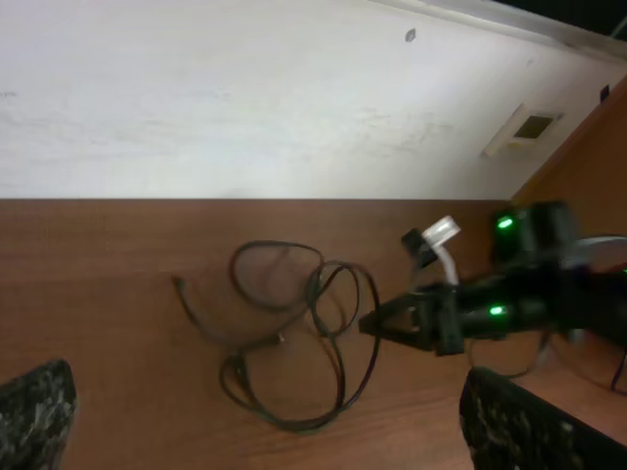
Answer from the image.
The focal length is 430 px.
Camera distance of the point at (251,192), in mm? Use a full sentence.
From the viewpoint of this photo, the point at (251,192) is 765 millimetres away.
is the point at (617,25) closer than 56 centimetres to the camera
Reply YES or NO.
NO
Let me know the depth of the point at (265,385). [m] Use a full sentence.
From where the picture was taken, the point at (265,385) is about 0.543 metres away.
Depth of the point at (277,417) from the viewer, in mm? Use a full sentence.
From where the picture was taken, the point at (277,417) is about 520 millimetres away.
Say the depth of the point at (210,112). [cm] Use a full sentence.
From where the picture was taken, the point at (210,112) is about 60.3 centimetres away.
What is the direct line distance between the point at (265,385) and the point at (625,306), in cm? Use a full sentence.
As the crow flies, the point at (265,385) to the point at (625,306) is 38.6 centimetres.
